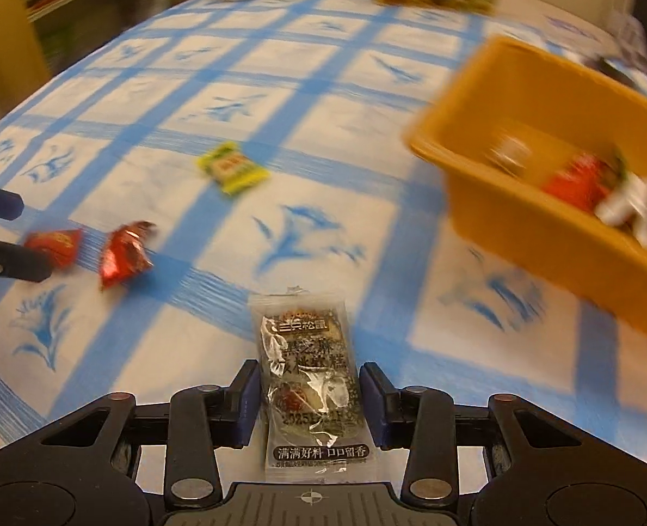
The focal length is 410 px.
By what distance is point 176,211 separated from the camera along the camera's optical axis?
0.24 metres

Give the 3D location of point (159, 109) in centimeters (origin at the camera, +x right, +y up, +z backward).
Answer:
(-14.6, 13.9, -32.8)

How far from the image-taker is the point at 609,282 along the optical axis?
17.0cm

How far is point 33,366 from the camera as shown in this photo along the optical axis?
6.94 inches

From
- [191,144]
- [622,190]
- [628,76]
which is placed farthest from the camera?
[628,76]

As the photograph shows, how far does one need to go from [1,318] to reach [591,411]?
33.7 centimetres

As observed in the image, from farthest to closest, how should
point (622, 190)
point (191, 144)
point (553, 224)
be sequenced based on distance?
point (191, 144) > point (622, 190) > point (553, 224)

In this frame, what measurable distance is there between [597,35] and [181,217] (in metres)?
0.74

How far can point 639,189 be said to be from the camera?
0.22 meters

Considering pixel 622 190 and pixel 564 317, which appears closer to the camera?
pixel 564 317

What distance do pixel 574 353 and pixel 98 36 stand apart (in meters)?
1.59

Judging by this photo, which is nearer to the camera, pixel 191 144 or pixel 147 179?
pixel 147 179

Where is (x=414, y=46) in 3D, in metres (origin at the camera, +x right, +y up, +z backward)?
(0.103, 0.242, -0.403)

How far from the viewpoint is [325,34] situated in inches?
16.75

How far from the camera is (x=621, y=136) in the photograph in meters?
0.26

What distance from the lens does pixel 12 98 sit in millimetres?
828

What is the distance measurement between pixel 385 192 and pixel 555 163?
14.6 cm

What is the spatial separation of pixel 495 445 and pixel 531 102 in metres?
0.31

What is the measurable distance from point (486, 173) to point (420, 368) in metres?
0.09

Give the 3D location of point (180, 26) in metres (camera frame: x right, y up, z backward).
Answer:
(-0.200, 0.338, -0.484)

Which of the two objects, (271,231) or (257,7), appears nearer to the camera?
(271,231)

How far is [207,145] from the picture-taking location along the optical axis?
28.7 cm

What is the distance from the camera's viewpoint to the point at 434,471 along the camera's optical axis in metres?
0.06
